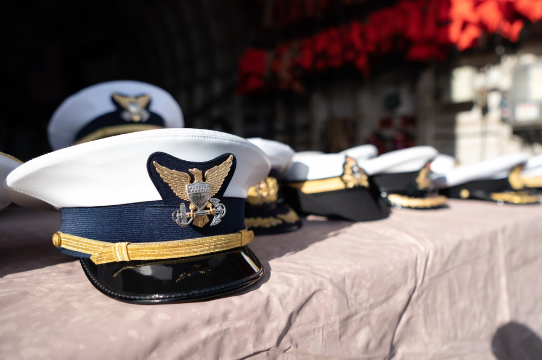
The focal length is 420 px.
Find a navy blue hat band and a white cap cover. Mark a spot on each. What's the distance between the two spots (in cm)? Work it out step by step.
Navy blue hat band: pixel (144, 223), depth: about 41.7 cm
White cap cover: pixel (126, 168), depth: about 40.6 cm
Gap in the image plane: about 5.6 cm
Depth gap = 41.7 - 40.6 = 1.1 cm
Distance = sqrt(gap in the image plane^2 + depth gap^2) = sqrt(5.6^2 + 1.1^2) = 5.7 cm
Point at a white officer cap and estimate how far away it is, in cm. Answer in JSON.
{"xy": [152, 211], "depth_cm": 41.8}
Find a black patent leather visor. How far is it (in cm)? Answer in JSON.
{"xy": [175, 277], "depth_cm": 38.1}
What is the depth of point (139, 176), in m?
0.412
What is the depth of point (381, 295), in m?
0.493
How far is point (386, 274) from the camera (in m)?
0.501
